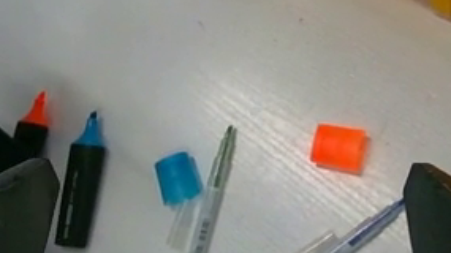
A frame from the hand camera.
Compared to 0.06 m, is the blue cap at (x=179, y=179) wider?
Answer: no
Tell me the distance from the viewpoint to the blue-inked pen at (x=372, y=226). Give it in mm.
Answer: Estimated at 377 mm.
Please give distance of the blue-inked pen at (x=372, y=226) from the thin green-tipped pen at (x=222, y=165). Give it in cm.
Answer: Estimated: 10.9 cm.
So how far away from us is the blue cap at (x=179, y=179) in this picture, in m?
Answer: 0.424 m, roughly.
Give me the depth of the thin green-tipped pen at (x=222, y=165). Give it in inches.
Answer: Its depth is about 16.6 in.
